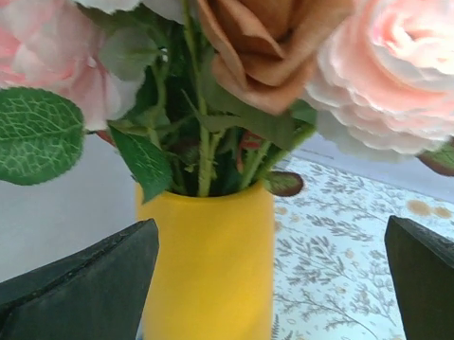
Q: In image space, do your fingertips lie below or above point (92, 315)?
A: Above.
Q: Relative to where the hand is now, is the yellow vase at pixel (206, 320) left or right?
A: Left.
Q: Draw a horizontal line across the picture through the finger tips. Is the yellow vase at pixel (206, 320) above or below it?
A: Below.
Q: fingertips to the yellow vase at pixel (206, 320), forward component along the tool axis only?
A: 2.1 cm.
